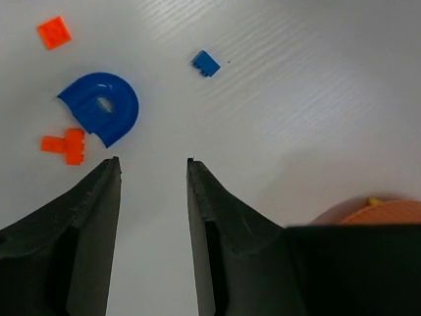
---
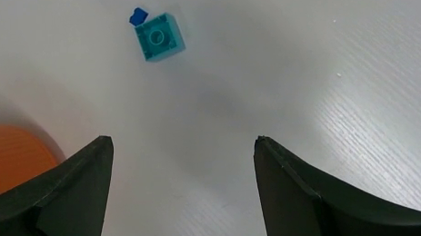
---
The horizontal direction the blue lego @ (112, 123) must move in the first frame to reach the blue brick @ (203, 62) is right.
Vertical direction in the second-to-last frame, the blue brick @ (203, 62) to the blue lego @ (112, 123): down.
